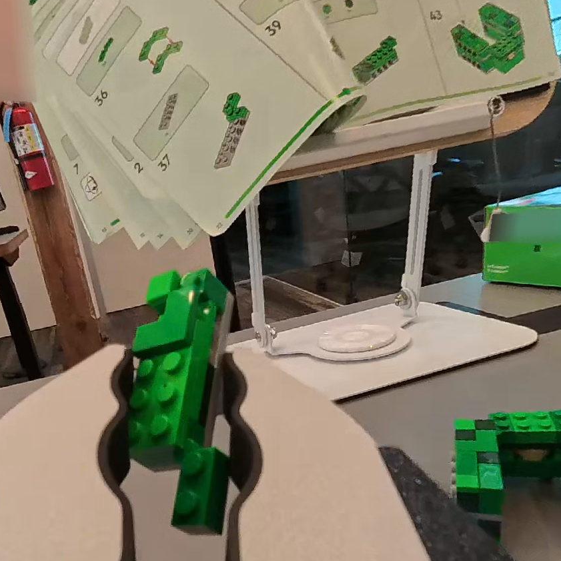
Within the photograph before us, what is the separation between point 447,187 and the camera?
3667mm

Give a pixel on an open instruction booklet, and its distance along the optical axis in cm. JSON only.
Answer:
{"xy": [301, 28], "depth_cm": 34.8}

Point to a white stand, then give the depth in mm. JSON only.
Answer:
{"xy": [370, 339], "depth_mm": 459}

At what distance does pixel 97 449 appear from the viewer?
3.34 inches

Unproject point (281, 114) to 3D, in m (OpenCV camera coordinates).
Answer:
(-0.004, -0.086, 0.331)

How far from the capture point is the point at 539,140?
3.757 m

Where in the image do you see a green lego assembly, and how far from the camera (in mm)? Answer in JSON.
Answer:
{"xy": [165, 405], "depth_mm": 111}

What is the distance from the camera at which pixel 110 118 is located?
35.7 centimetres

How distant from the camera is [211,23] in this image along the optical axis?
35.1cm

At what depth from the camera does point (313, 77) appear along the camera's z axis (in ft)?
1.100

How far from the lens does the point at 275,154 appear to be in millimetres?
327

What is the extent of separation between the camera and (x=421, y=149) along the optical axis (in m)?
0.443
